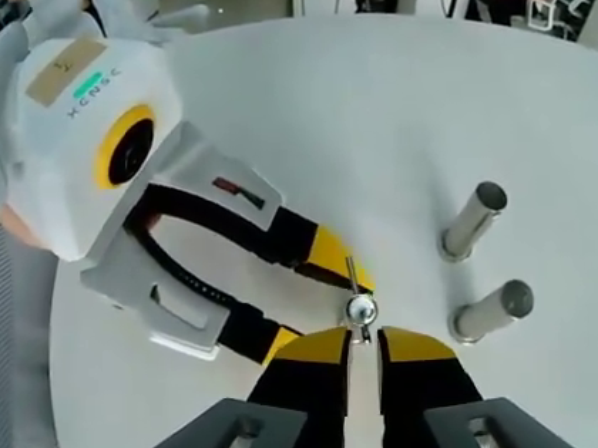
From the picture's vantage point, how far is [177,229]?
0.220 metres

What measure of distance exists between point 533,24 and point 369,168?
227.6 cm

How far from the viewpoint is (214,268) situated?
0.202 m

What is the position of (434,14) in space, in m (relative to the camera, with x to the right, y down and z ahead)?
(0.860, -1.393, 1.501)

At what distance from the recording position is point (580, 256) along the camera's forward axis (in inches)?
6.58

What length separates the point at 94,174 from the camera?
6.8 centimetres

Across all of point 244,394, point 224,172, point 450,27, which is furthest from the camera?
point 450,27

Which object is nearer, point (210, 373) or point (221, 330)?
point (221, 330)

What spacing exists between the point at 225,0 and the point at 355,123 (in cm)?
306.5

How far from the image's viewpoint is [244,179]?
14.2 centimetres

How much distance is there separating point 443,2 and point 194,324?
216.5cm

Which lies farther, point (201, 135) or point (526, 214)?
point (526, 214)

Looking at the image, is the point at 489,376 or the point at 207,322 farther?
the point at 489,376

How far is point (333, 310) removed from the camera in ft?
0.591

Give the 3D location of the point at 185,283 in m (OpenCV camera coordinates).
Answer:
(-0.048, 0.025, 0.118)

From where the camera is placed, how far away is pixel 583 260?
0.165 m

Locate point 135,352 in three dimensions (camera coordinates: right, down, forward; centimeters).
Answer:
(-11.7, 9.0, 17.6)

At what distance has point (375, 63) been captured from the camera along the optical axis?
30.5cm

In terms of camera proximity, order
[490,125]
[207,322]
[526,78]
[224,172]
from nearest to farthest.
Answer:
[207,322] < [224,172] < [490,125] < [526,78]

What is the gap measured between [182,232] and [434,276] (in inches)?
7.17

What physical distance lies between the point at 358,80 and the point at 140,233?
10.53 inches

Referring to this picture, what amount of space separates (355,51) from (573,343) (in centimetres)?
37.9

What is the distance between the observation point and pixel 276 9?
6.818 feet
